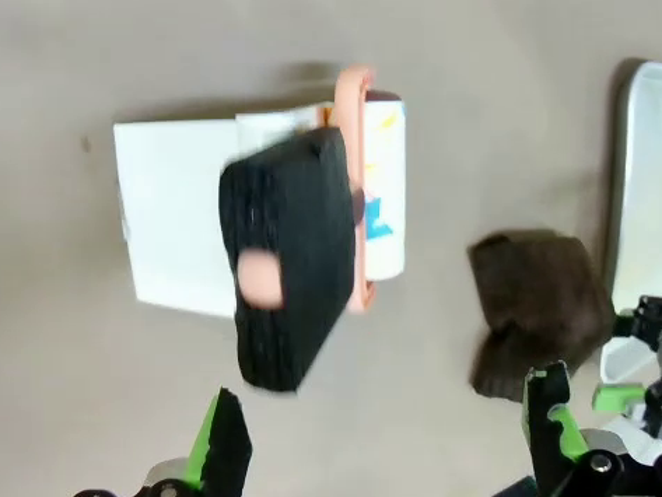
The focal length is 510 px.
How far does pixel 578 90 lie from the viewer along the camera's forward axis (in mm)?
398

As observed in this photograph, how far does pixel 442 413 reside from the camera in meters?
0.436

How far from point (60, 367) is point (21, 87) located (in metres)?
0.165

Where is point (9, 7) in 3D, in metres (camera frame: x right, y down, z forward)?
(-0.167, -0.122, 0.205)

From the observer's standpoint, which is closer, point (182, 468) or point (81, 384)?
point (182, 468)

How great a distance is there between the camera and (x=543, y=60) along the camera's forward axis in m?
0.371

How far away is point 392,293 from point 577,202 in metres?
0.212

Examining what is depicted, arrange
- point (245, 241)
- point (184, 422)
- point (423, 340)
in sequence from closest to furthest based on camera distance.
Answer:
point (245, 241) < point (184, 422) < point (423, 340)

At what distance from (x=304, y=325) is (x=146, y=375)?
171 millimetres

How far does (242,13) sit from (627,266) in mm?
486

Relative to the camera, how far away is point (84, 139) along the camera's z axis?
246 millimetres

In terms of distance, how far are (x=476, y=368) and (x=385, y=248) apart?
21.4cm

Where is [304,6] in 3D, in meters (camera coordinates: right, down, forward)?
(-0.016, -0.142, 0.276)

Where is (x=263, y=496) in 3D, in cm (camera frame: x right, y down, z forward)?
(-5.4, 19.9, 37.4)

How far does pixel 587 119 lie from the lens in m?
0.413

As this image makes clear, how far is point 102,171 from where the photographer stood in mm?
256

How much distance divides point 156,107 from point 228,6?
6.9 centimetres

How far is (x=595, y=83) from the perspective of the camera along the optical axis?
40.7 cm

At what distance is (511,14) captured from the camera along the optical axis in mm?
343

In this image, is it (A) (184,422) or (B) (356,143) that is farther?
(A) (184,422)

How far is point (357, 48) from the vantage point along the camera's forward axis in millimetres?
299

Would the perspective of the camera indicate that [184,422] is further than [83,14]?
Yes

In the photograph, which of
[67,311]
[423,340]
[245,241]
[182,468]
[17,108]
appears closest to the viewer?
[182,468]
